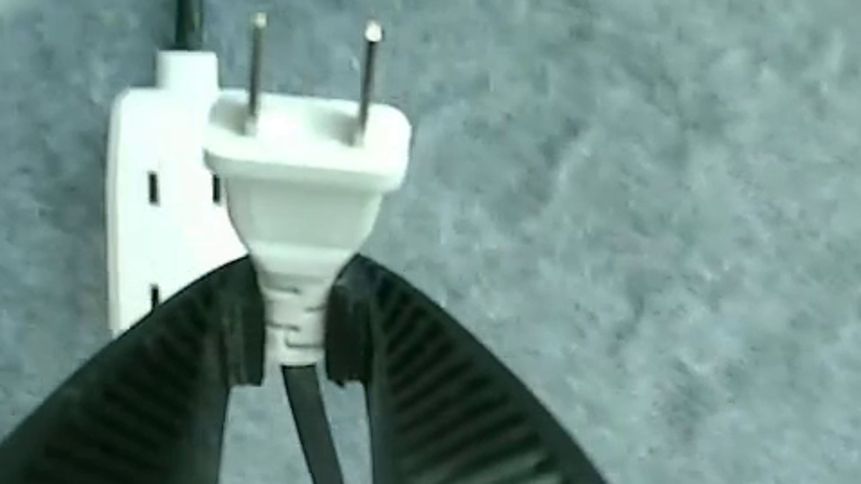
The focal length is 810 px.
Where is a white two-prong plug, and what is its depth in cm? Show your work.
Position in the image: (305, 164)
Opposite edges: (204, 138), (376, 217)
Apparent size = sqrt((376 - 204)**2 + (217 - 138)**2) = 189 px
Real size ~ 2.5 cm
Distance from the camera = focal length * real size / apparent size = 810 * 2.5 / 189 = 10.7 cm
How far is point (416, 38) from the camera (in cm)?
17.5
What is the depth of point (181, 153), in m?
0.156
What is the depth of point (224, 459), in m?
0.177
